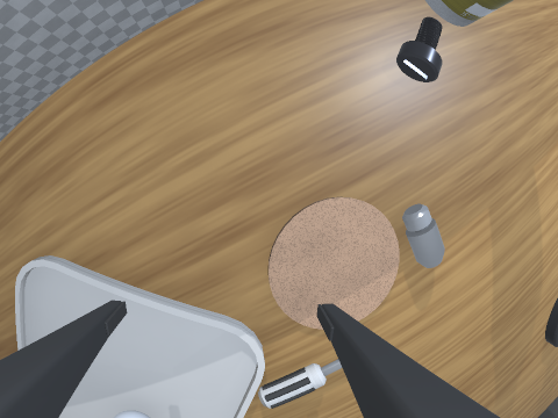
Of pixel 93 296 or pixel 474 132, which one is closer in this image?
pixel 93 296

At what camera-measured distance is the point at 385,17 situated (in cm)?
17.3

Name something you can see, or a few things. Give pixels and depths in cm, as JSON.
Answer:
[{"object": "coaster", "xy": [334, 260], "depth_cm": 18.6}, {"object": "plug", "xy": [423, 236], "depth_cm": 17.4}, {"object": "tray", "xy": [142, 347], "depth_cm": 17.8}, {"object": "bolt", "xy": [421, 55], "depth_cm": 15.0}, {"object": "screwdriver", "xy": [295, 384], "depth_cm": 18.1}]

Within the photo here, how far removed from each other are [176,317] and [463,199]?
0.747ft

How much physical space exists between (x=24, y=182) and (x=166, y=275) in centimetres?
12.7

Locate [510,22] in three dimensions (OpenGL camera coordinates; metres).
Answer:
(0.241, 0.183, -0.188)

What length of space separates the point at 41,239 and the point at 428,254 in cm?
26.9

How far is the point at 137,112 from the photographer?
0.525 ft

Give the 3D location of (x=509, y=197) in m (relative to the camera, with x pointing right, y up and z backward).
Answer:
(0.208, 0.010, -0.208)

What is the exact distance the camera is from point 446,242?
20.2 cm

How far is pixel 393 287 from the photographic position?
0.656 feet

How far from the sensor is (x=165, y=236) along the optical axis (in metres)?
0.173

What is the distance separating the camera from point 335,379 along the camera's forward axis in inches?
8.09

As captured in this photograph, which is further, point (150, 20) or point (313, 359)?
point (150, 20)

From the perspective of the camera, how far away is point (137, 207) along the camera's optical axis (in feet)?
0.551

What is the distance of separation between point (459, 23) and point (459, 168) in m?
0.121

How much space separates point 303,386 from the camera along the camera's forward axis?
7.12 inches

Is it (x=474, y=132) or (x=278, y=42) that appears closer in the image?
(x=278, y=42)
